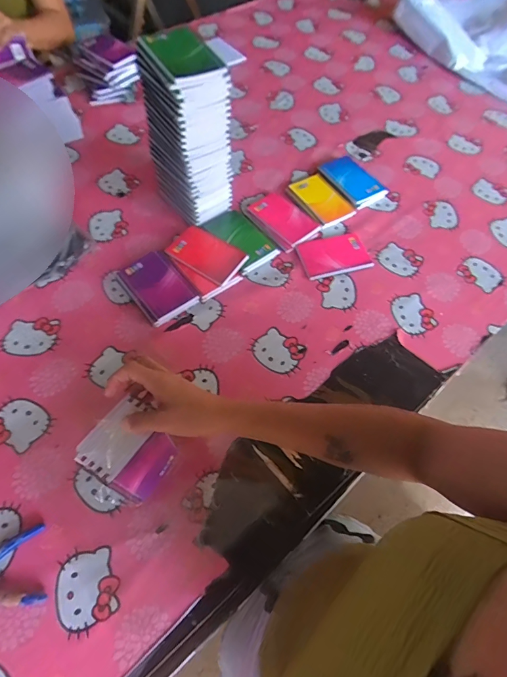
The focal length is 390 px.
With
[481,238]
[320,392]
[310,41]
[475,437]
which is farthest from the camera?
[310,41]

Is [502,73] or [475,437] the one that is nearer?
[475,437]

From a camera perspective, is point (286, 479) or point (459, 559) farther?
point (286, 479)

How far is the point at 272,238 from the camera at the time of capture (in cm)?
77.5

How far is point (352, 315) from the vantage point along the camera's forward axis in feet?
2.29

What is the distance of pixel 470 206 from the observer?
2.834 feet

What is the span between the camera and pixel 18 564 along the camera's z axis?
48.3 cm

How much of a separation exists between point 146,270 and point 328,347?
1.136 feet

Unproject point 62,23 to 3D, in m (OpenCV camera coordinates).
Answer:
(-0.516, -0.849, 1.052)

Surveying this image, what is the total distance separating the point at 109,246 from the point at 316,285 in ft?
1.32

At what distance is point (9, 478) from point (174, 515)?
234 millimetres

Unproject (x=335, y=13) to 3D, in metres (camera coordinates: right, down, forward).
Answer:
(0.270, -1.062, 1.273)

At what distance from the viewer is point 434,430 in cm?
40.1

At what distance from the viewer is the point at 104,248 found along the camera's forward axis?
741mm

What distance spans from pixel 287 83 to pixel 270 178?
1.280 feet

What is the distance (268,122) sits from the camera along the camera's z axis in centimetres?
97.3

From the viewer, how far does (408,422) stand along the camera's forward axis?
414 mm

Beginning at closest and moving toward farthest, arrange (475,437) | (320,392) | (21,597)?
(475,437)
(21,597)
(320,392)

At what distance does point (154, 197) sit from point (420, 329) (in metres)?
0.59

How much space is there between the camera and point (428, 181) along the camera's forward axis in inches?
35.69

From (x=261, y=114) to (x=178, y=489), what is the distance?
0.91 m

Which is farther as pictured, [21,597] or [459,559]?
[21,597]

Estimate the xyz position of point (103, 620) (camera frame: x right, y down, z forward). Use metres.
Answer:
(-0.178, 0.333, 0.461)
